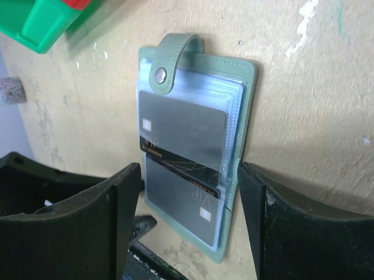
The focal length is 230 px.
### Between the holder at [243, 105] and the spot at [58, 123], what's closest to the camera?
The holder at [243, 105] is closest.

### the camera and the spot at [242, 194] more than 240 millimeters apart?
no

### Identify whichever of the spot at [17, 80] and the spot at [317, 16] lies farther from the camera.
the spot at [17, 80]

